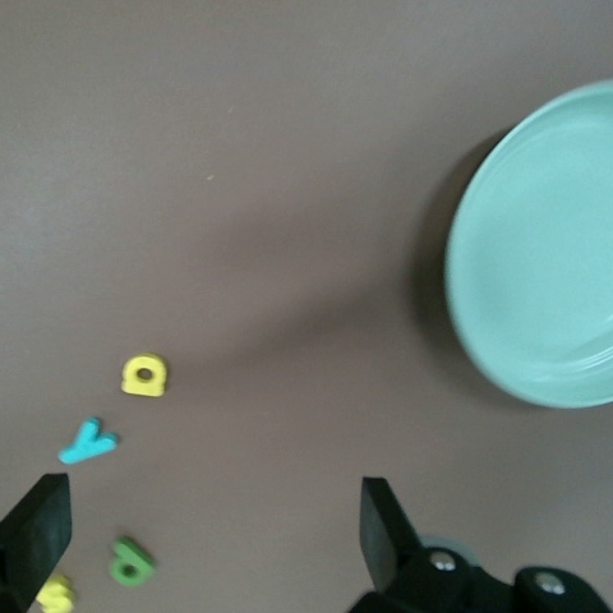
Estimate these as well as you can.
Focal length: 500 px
How much does the wrist need to advance for the fingertips to be even with the blue plate at pixel column 551, row 258 in cm? Round it. Number only. 16
Does reaching the blue plate at pixel column 551, row 258 mean moving the hand left or right? right
What vertical offset, in the gripper frame, lies between the blue plate at pixel column 551, row 258 and the gripper's approach axis in cm? Round it. Number only. Positive means down. -7
